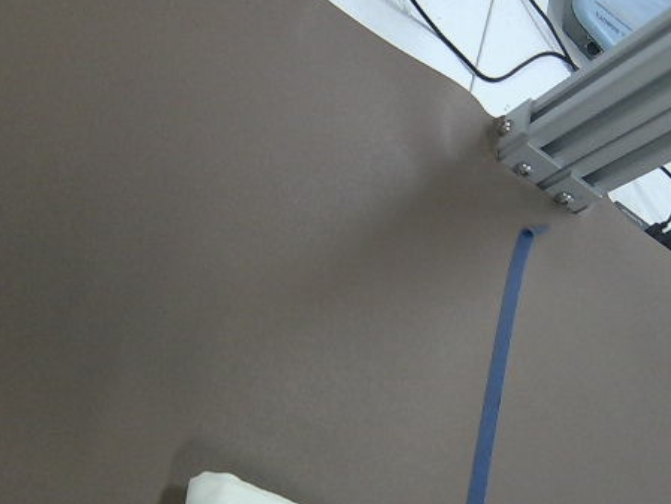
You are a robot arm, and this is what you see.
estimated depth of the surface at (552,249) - 39.3 cm
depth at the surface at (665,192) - 64.0 cm
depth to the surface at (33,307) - 24.1 cm
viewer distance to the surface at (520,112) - 38.3 cm
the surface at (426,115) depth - 37.5 cm
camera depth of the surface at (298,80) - 33.8 cm
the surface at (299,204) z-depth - 31.4 cm
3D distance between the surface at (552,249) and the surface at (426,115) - 10.4 cm
